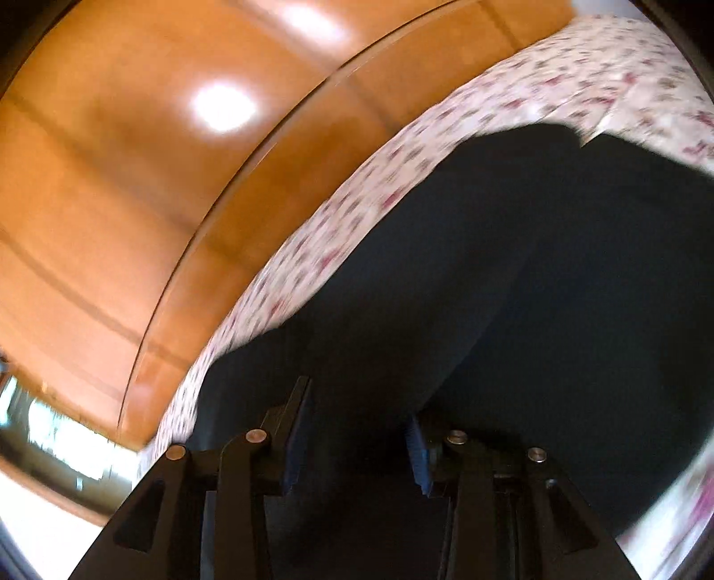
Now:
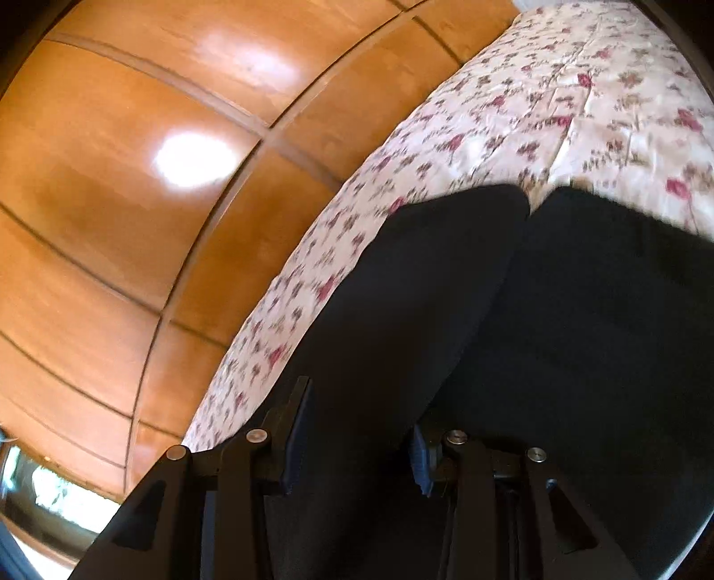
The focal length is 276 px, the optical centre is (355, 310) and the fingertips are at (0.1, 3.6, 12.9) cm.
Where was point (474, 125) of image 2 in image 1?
[532, 94]
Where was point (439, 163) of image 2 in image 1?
[501, 116]
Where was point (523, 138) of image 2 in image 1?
[574, 108]
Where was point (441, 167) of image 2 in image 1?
[503, 119]
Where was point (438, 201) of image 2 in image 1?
[502, 133]
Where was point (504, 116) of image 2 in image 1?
[557, 92]
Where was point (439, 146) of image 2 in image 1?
[500, 105]
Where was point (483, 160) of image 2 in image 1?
[541, 117]
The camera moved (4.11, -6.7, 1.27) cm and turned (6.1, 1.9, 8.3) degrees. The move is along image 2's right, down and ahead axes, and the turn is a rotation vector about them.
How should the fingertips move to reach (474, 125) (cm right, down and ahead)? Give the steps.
Match in image 1: (532, 94)
Lens distortion: too large to triangulate
Estimated depth ~ 20.9 cm
Right of the camera ~ 11.8 cm
Down from the camera ~ -18.5 cm
From the fingertips = (right, down, depth) - fingertips = (11.8, -18.5, 20.9) - (0.1, 3.6, 12.9) = (11.7, -22.1, 8.0) cm
Is that point where the fingertips would close? no
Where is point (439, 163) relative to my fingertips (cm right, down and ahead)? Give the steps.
Match in image 1: (501, 116)
Lens distortion: too large to triangulate
Estimated depth ~ 22.1 cm
Right of the camera ~ 7.9 cm
Down from the camera ~ -13.7 cm
From the fingertips = (right, down, depth) - fingertips = (7.9, -13.7, 22.1) - (0.1, 3.6, 12.9) = (7.8, -17.3, 9.2) cm
Is that point where the fingertips would close? no
